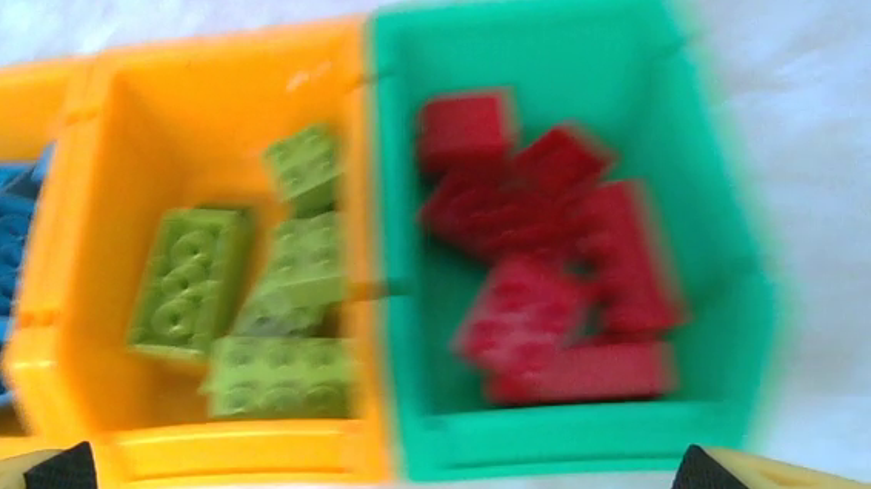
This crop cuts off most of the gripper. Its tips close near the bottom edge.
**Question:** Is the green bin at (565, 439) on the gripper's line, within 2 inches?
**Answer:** No.

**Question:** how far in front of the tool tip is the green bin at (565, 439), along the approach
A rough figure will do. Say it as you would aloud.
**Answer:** Three inches.

